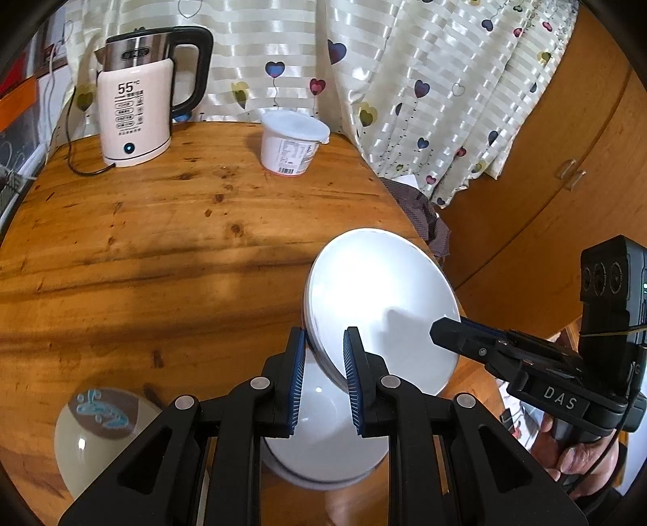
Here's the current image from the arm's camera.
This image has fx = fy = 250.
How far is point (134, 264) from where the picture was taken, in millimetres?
~228 millimetres
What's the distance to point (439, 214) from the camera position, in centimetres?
~102.4 centimetres
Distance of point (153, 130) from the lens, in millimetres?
~294 millimetres
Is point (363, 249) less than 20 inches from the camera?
Yes
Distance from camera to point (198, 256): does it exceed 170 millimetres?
Yes
